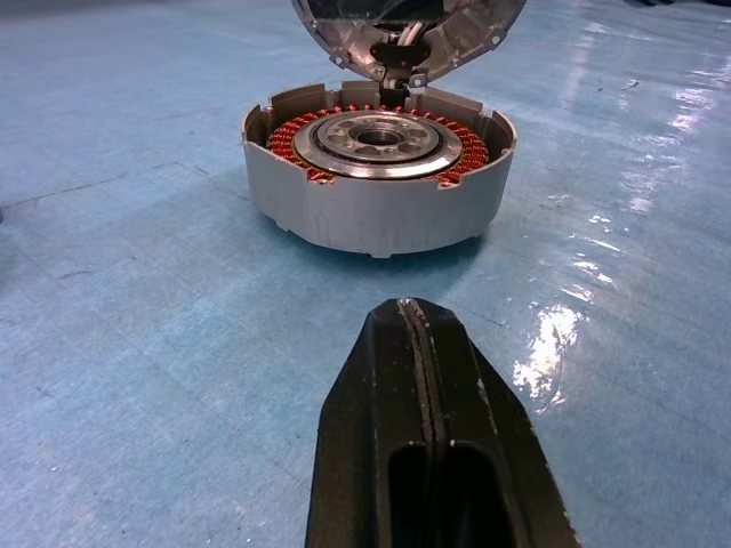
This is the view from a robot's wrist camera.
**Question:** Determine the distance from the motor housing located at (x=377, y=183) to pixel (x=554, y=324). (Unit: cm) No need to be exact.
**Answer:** 7 cm

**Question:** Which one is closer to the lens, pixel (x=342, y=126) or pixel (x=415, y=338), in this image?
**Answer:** Pixel (x=415, y=338)

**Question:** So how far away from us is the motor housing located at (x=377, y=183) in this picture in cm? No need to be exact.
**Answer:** 13 cm

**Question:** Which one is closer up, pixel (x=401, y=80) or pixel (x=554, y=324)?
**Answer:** Pixel (x=554, y=324)

